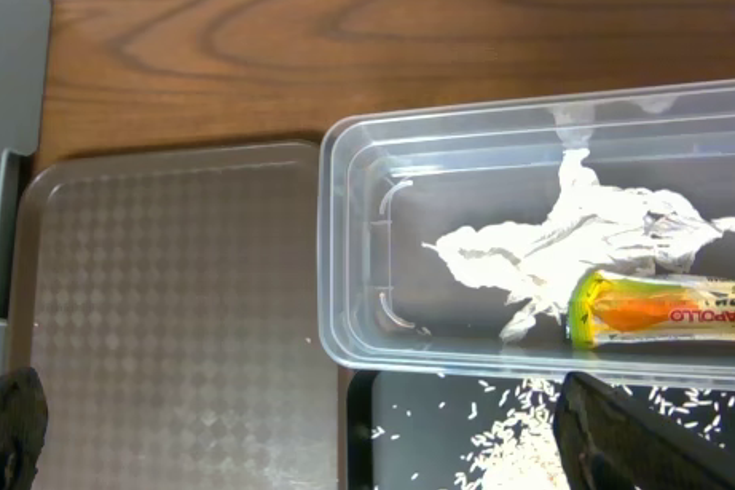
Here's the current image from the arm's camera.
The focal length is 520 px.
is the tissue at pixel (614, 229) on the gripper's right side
Yes
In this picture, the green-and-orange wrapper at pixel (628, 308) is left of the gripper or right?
Right
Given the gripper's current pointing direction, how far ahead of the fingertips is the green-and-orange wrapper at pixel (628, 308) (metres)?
Approx. 0.171 m
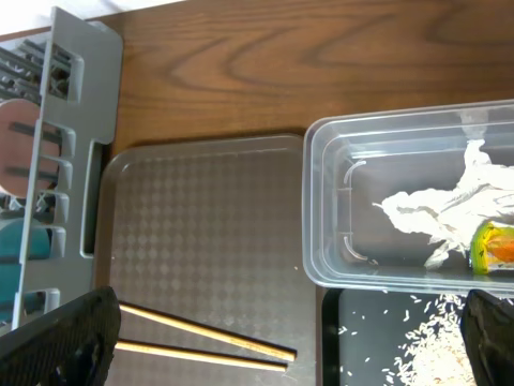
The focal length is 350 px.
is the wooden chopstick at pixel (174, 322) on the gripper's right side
No
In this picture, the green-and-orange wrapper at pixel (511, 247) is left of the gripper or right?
Right
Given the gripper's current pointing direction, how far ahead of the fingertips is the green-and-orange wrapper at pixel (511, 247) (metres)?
Approx. 0.171 m
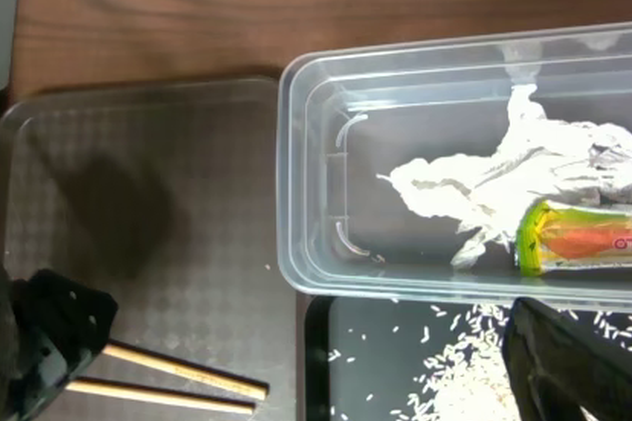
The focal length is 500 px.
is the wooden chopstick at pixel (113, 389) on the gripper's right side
No
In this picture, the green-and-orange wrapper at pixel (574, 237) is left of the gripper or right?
Right
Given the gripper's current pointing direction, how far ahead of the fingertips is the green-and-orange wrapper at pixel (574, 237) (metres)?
Approx. 0.171 m
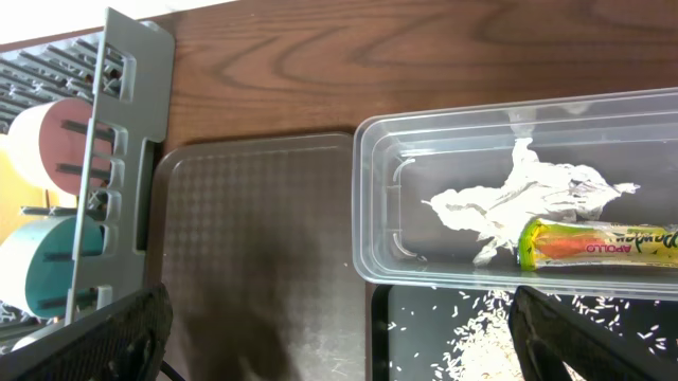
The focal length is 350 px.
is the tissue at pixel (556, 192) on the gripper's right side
Yes
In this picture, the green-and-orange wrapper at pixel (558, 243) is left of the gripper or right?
Right
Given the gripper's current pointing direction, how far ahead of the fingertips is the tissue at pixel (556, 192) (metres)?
Approx. 0.197 m
